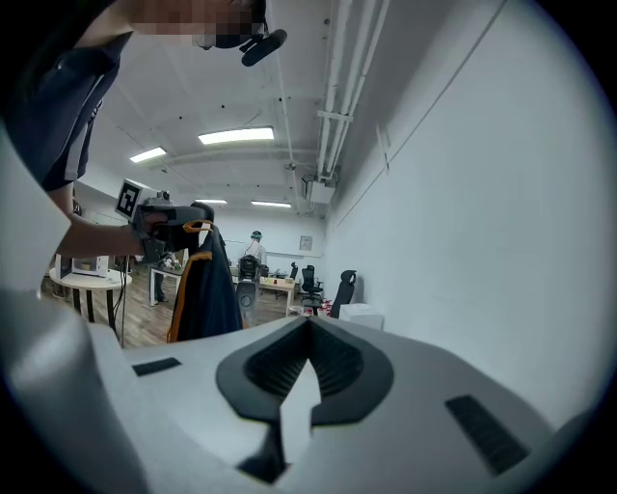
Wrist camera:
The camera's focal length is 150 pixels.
The distance between the lens and the surface at 366,224 is 1.61 meters.
Measured from the camera, the surface at 337,244 is 3.05 meters away.
By my estimate, the surface at 281,272 is 4.76 meters from the camera.
A straight line from the surface at 256,124 to the surface at 288,111 would be 0.67 meters long.
Of the surface at 288,111 and the surface at 362,324, the one in front from the camera's view is the surface at 362,324.
From the surface at 390,172 to the surface at 337,244 it is 2.05 meters.
From the viewpoint of this photo, the surface at 256,124 is 2.14 meters away.
The camera depth at the surface at 390,172 is 1.09 meters.
